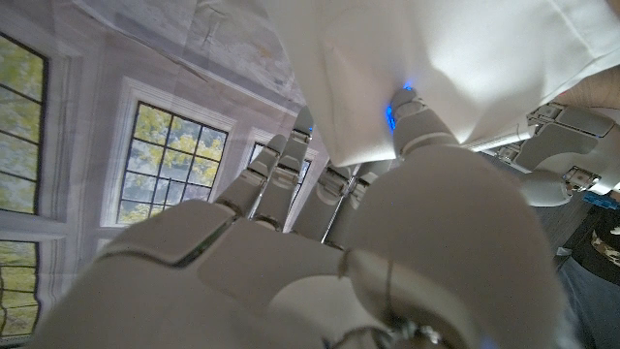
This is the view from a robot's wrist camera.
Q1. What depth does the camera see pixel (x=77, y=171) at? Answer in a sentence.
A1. From the lens, pixel (x=77, y=171) is about 0.408 m away.

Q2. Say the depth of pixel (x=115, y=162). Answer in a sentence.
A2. The range from the camera to pixel (x=115, y=162) is 0.426 m.

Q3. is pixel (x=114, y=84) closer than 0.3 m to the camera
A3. No.

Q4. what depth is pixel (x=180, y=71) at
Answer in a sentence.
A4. Relative to the camera, pixel (x=180, y=71) sits at a depth of 0.411 m.

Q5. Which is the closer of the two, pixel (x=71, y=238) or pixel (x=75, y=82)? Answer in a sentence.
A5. Checking pixel (x=71, y=238) against pixel (x=75, y=82), the one with less depth is pixel (x=75, y=82).

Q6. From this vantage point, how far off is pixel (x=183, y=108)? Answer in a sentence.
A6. The camera is separated from pixel (x=183, y=108) by 0.434 m.

